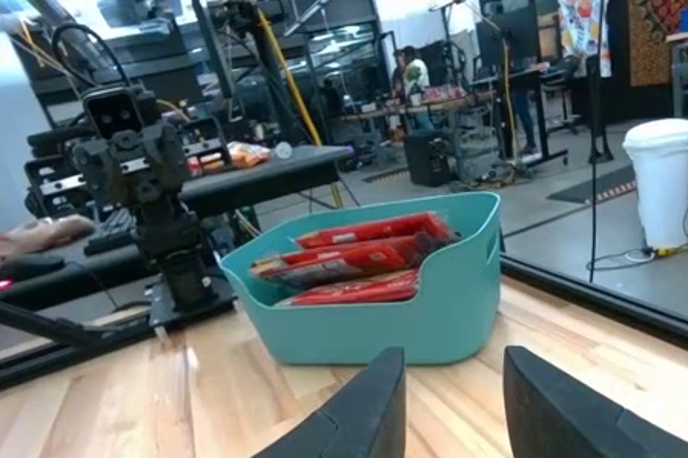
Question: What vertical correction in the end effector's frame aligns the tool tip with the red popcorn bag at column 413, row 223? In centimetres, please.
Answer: Down 6.9cm.

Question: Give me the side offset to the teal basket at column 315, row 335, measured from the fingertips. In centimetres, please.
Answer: Left 10.5cm.

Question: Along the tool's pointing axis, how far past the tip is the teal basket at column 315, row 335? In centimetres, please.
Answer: 33.6cm.

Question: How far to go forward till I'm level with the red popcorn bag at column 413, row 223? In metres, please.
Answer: 0.402m.

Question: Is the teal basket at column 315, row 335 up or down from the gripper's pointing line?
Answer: Down.

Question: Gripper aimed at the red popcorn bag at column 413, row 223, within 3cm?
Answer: No.

